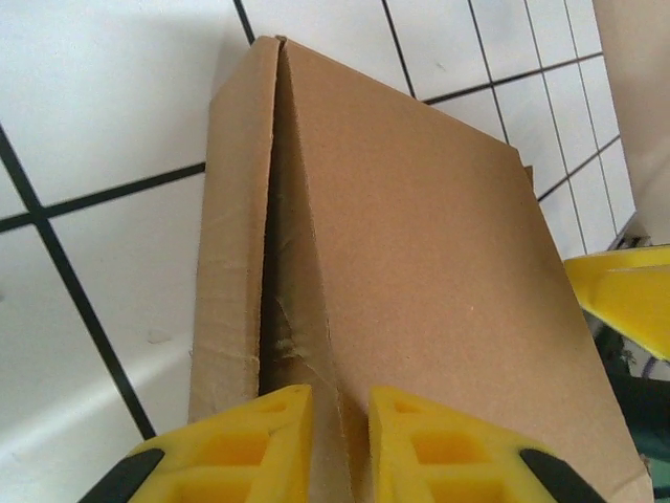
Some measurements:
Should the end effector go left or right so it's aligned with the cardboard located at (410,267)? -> Right.
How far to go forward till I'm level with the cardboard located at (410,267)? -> 4.1 centimetres.
